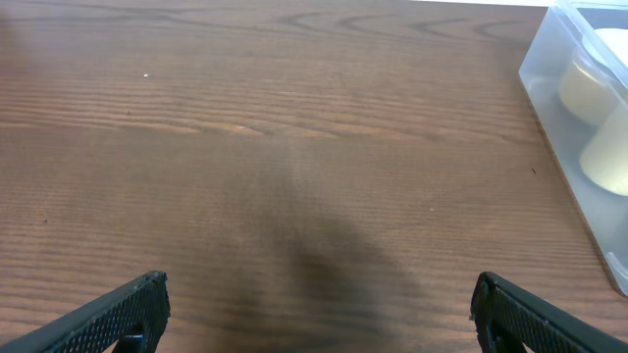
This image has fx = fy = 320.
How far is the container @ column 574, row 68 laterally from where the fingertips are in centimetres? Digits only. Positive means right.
23.3
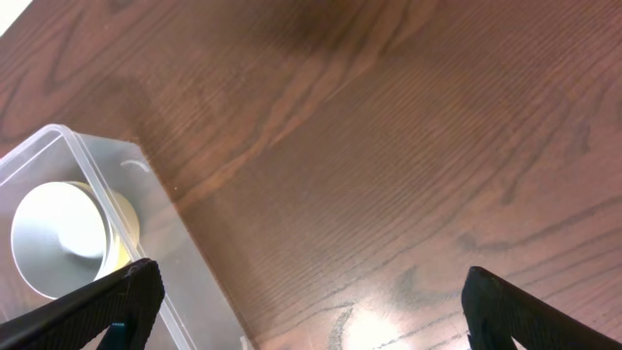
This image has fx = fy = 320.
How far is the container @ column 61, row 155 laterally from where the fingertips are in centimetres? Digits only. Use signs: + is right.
-25.1
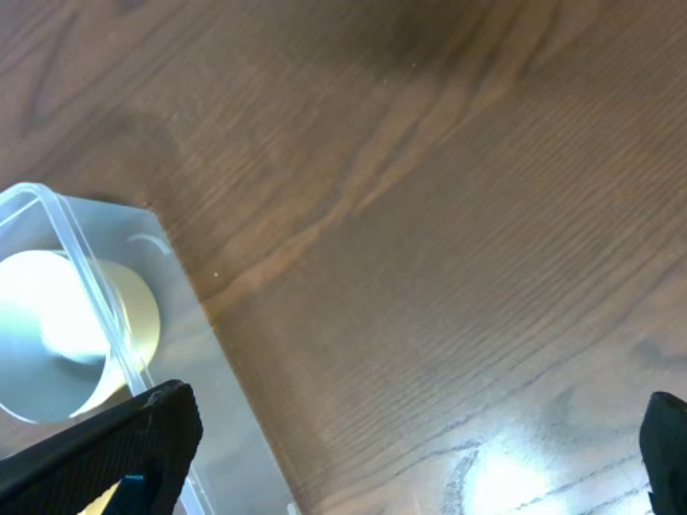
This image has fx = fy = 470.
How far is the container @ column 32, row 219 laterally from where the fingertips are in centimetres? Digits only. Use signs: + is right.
-25.4
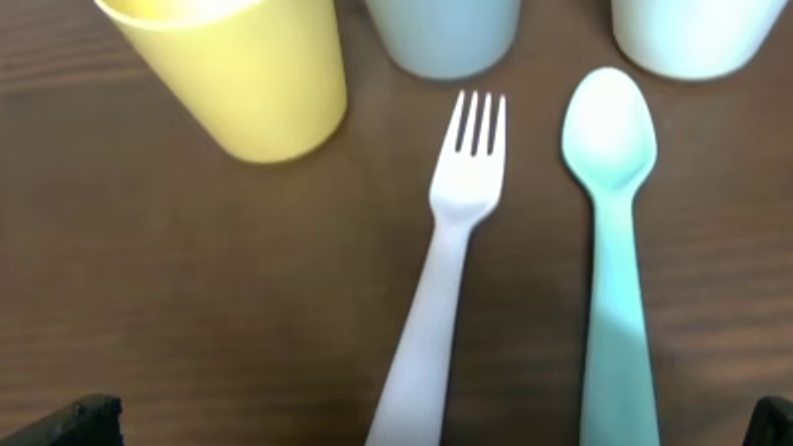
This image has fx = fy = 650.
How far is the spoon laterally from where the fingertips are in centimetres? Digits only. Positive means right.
6.9
